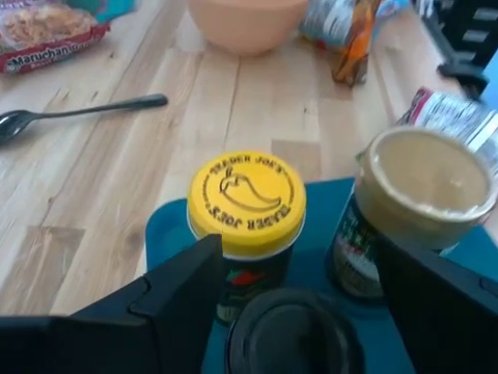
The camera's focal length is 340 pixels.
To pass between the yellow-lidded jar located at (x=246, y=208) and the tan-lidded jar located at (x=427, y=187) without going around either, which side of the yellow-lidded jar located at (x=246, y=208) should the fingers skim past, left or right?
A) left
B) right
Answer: B
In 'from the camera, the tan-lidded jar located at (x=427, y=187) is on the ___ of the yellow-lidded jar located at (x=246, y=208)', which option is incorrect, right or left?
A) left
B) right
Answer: A
